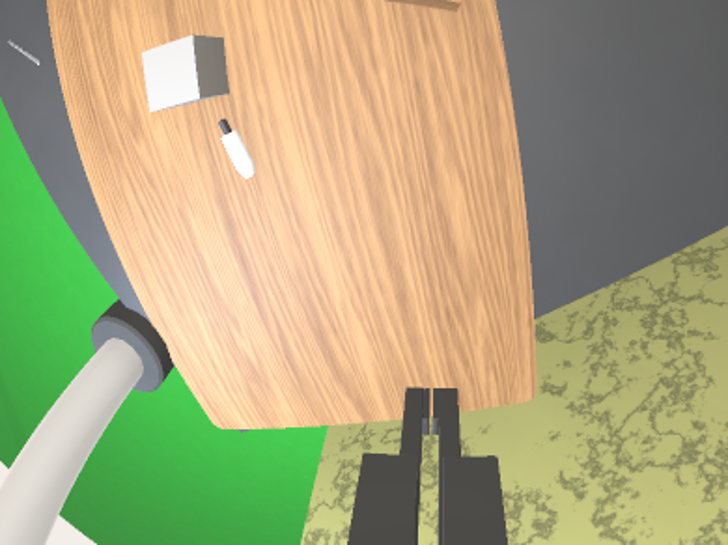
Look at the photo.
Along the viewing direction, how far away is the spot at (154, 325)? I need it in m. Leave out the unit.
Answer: 0.341
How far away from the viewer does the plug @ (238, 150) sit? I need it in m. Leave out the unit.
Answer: 0.245
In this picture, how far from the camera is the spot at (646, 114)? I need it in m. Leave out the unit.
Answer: 0.201
